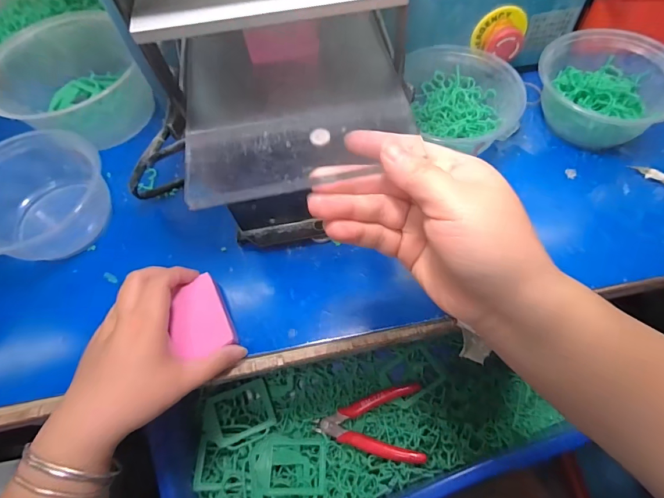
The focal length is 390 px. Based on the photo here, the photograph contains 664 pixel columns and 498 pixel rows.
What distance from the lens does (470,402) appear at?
408mm

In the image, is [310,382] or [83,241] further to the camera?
[310,382]

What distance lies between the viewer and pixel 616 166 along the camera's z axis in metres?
0.377

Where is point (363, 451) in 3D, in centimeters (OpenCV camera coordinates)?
(3.3, 21.0, 39.9)

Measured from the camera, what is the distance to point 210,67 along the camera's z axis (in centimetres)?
26.9

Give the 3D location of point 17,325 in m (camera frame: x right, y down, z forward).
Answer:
(-0.309, 0.076, 0.402)

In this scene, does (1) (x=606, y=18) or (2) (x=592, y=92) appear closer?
(2) (x=592, y=92)

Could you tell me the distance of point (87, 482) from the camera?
10.18 inches

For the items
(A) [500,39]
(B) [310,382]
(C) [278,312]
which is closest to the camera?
(C) [278,312]

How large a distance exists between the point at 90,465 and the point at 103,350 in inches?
2.88

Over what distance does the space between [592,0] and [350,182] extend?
408 millimetres

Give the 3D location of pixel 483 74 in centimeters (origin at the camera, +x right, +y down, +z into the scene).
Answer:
(16.0, -18.3, 39.9)

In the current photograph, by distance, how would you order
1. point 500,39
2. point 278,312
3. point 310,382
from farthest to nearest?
point 310,382
point 500,39
point 278,312

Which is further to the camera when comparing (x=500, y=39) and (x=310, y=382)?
(x=310, y=382)

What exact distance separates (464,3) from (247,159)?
0.294 metres

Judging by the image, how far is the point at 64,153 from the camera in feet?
1.351

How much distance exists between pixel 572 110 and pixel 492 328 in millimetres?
294

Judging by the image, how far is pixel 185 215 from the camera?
1.355 feet

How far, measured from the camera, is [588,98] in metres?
0.360

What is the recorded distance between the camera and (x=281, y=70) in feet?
0.857

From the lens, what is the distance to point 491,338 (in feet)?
0.651

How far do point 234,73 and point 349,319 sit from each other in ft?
0.684

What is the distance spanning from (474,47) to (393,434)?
1.388 ft
